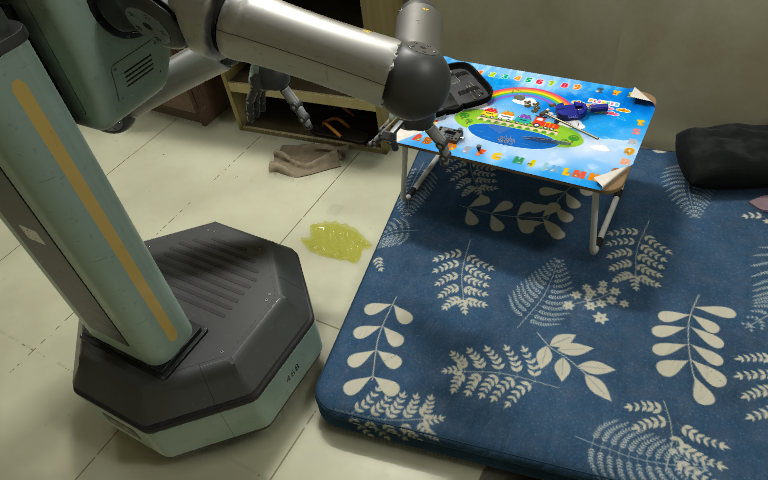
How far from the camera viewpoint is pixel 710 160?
154.7cm

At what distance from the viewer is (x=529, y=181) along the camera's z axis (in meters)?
1.713

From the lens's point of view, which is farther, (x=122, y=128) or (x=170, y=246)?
(x=170, y=246)

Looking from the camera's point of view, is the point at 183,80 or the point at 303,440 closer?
the point at 183,80

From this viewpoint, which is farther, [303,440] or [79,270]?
[303,440]

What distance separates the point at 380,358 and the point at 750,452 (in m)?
0.745

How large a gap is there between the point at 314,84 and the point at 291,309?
969 mm

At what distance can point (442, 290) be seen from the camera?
1.470m

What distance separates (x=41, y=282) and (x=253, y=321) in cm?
91.4

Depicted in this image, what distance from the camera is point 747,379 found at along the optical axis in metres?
1.217

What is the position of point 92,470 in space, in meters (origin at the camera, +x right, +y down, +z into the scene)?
(-0.655, 0.518, 1.338)

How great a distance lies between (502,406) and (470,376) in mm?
95

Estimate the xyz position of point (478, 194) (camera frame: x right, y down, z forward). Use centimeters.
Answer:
(26.9, -13.0, 169.9)

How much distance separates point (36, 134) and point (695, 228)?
145.5 cm

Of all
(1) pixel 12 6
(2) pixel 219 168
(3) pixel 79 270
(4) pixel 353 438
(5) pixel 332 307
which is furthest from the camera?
(2) pixel 219 168

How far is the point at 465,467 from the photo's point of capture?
124.7 centimetres

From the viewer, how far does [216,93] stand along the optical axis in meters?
2.274

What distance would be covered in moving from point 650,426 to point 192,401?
90.9 cm

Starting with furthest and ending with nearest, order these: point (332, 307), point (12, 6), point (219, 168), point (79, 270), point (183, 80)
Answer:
point (219, 168)
point (332, 307)
point (183, 80)
point (79, 270)
point (12, 6)

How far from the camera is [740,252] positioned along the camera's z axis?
1.447 metres

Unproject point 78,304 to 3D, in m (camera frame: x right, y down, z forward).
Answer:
(-0.580, 0.122, 1.131)

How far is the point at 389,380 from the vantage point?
131.0cm

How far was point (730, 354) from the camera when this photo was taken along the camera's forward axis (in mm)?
1260
